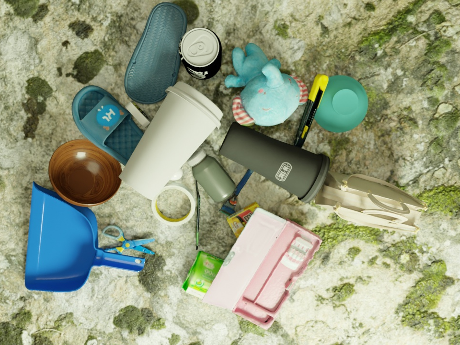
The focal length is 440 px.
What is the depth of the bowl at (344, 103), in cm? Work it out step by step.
Opposite edges: (341, 75), (341, 132)
Actual span across the line of sight ≈ 11.9 cm
Span in pixels = 132 − 75 = 57 px
Distance from the camera = focal length × actual span / span in pixels = 440 × 11.9 / 57 = 91.9 cm
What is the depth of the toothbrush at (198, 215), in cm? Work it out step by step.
Opposite edges: (197, 181), (197, 250)
Actual span across the line of sight ≈ 15.0 cm
Span in pixels = 250 − 181 = 69 px
Distance from the camera = focal length × actual span / span in pixels = 440 × 15.0 / 69 = 95.7 cm
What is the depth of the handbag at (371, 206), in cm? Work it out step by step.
Opposite edges: (319, 190), (418, 228)
Actual span across the line of sight ≈ 20.7 cm
Span in pixels = √((418 − 319)² + (228 − 190)²) = 106 px
Distance from the camera = focal length × actual span / span in pixels = 440 × 20.7 / 106 = 85.9 cm
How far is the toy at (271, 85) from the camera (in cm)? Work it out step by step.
Opposite edges: (225, 85), (305, 85)
Actual span across the line of sight ≈ 16.2 cm
Span in pixels = 305 − 225 = 80 px
Distance from the camera = focal length × actual span / span in pixels = 440 × 16.2 / 80 = 89.1 cm
